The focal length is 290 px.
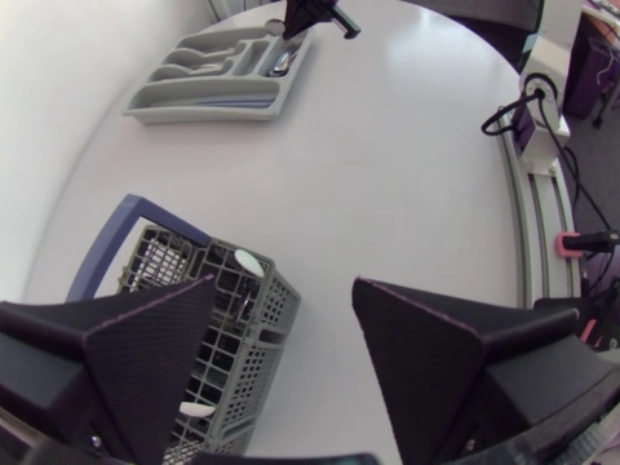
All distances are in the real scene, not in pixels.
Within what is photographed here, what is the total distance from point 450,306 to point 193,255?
0.724 feet

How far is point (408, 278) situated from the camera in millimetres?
316

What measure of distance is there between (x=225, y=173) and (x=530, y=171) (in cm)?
43.3

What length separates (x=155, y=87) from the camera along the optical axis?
50.5 cm

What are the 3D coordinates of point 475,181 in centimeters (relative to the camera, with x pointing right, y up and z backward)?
(22.4, 6.3, -34.4)

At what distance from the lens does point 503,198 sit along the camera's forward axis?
0.327 metres

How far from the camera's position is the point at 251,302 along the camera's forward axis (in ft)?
0.726

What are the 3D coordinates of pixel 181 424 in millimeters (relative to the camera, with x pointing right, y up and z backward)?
(-96, -155, -179)

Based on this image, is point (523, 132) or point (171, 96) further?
point (171, 96)

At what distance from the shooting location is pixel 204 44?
0.583m

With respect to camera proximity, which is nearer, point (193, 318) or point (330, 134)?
point (193, 318)

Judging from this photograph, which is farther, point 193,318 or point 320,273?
point 320,273

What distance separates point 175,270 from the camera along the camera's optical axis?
239 millimetres

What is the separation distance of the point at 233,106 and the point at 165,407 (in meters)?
0.513

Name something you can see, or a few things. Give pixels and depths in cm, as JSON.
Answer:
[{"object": "drawer tray", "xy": [200, 115], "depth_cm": 45.7}, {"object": "grey basket", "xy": [195, 252], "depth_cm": 23.8}]

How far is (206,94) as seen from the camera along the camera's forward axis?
0.505 m

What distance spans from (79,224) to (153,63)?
615 mm

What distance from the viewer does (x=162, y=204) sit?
42.7 centimetres
